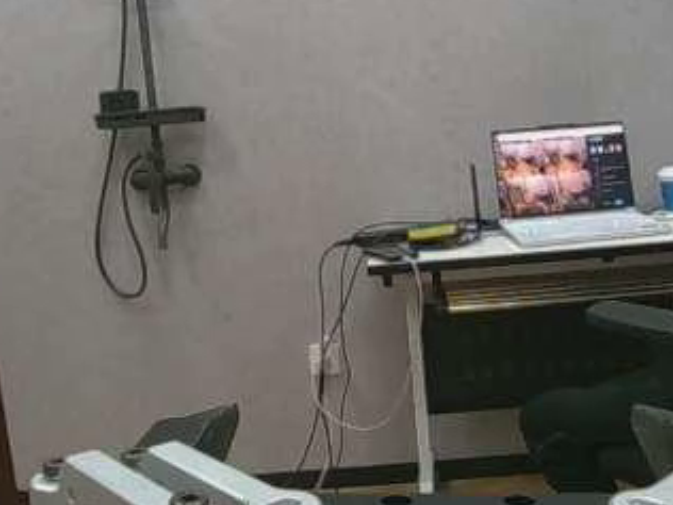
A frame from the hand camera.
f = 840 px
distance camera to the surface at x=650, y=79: 218 centimetres
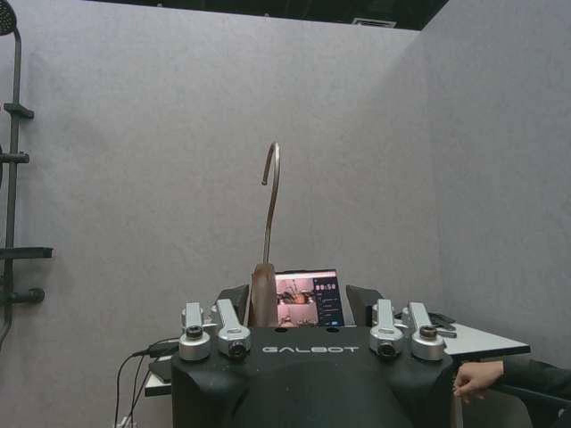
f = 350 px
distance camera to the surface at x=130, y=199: 142 centimetres
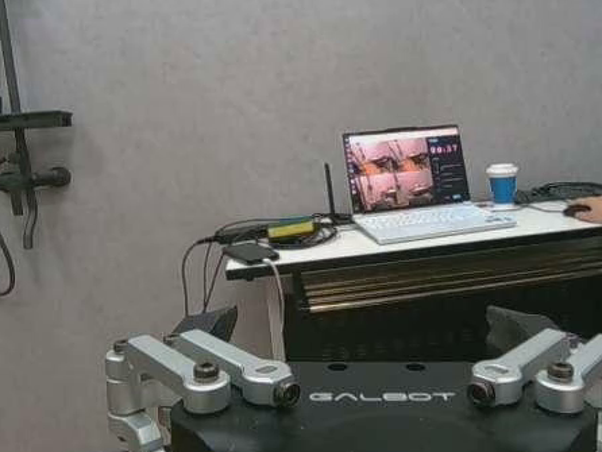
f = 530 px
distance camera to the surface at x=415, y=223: 131 centimetres
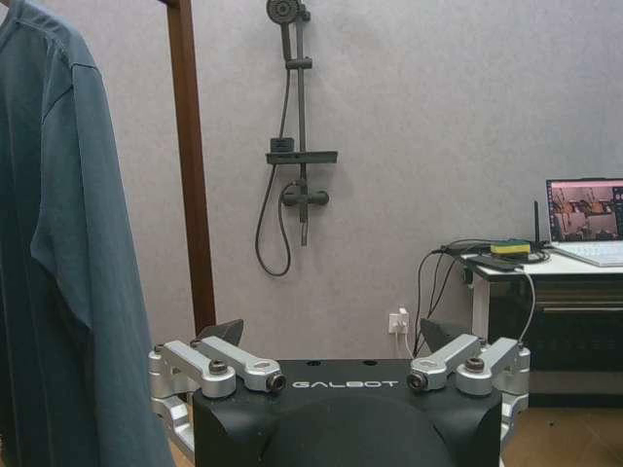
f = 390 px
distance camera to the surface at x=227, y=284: 168 centimetres
